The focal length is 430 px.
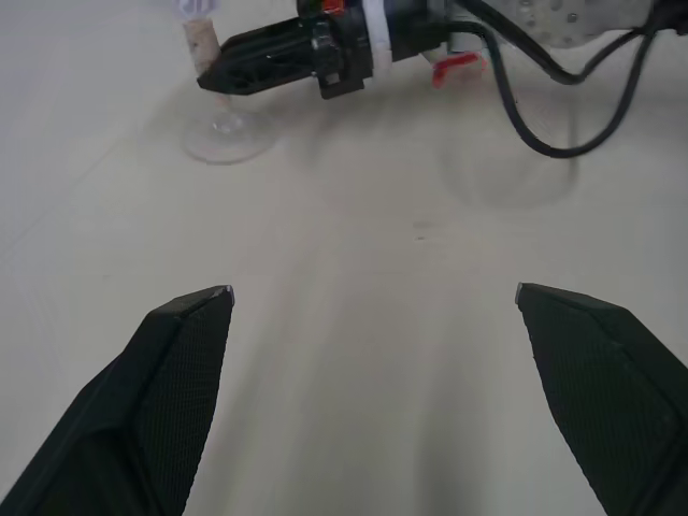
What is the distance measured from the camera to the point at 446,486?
0.156 m

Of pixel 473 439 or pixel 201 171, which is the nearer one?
pixel 473 439

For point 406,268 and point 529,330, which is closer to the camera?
point 529,330

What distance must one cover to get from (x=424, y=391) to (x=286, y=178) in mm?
155

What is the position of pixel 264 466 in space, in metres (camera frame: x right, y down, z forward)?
(-0.030, 0.079, 0.162)

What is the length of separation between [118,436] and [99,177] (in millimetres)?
274

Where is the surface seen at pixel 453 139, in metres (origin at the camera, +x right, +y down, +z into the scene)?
(0.071, -0.079, 0.275)

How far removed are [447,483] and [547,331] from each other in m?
0.095

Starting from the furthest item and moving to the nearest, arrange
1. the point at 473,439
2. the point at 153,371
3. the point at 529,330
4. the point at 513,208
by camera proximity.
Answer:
1. the point at 513,208
2. the point at 473,439
3. the point at 529,330
4. the point at 153,371

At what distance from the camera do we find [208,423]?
0.085 meters

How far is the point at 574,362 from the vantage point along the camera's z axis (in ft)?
0.259

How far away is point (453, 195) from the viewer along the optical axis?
0.814ft

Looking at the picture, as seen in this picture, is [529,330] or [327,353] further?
[327,353]

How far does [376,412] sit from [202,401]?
4.25 inches

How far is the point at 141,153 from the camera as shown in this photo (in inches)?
11.62

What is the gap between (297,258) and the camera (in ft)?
0.747

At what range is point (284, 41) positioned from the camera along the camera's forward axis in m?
0.251

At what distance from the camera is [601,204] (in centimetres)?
23.3

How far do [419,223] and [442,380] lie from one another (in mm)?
92

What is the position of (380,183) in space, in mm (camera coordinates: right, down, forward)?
(22, -47, 258)

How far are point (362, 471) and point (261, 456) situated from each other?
4.0 centimetres

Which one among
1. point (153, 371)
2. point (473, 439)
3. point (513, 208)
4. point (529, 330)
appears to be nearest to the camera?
point (153, 371)

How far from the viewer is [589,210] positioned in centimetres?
23.1
